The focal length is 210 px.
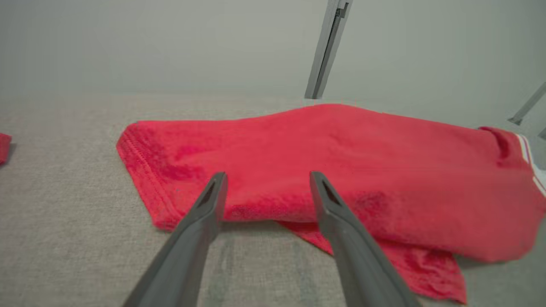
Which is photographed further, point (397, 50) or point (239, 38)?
point (397, 50)

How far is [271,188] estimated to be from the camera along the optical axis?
150 mm

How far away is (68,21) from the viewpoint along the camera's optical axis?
1.407 feet

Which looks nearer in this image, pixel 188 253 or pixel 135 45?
pixel 188 253

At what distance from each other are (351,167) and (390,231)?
0.057 m

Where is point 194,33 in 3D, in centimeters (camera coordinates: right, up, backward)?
(-19.0, 31.0, -49.9)

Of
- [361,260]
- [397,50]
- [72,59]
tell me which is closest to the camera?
[361,260]

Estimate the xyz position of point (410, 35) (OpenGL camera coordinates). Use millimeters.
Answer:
(409, 378, -609)

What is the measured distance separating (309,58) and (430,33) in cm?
38.8

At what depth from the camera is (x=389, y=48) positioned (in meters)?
0.628

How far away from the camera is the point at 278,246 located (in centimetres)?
14.7

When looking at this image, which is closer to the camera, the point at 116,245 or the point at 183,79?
the point at 116,245

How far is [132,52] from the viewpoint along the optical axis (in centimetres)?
49.7

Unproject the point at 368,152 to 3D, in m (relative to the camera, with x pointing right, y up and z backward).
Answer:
(0.086, 0.008, -0.189)

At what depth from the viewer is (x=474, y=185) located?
0.152 meters

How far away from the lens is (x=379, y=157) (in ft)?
0.602

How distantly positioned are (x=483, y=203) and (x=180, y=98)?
36.2 cm

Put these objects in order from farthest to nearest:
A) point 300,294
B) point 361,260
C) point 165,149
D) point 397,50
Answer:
point 397,50 > point 165,149 > point 300,294 > point 361,260

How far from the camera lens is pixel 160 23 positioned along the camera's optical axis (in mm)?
471

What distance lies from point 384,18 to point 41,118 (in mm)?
757

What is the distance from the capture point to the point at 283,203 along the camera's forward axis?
5.53 inches

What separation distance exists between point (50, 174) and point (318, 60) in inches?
24.64

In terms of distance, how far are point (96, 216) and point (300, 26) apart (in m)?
0.590
